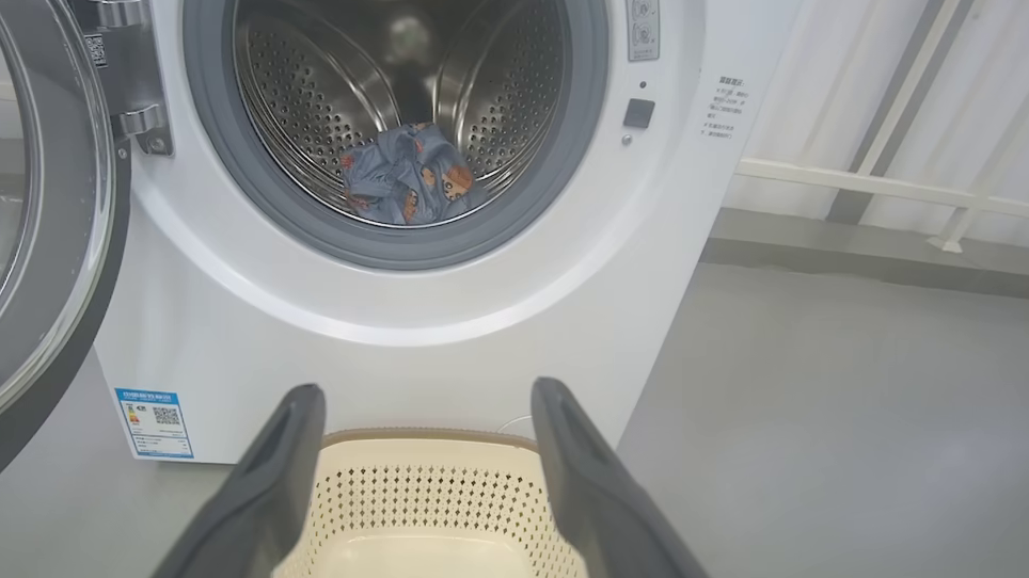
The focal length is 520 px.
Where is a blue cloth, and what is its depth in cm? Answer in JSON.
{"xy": [407, 174], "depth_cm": 58.3}
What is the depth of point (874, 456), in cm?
76.3
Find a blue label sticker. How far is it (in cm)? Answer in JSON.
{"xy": [151, 408], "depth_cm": 55.3}
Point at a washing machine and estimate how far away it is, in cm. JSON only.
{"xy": [70, 108], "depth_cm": 26.1}
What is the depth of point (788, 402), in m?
0.855
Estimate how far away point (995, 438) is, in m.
0.826
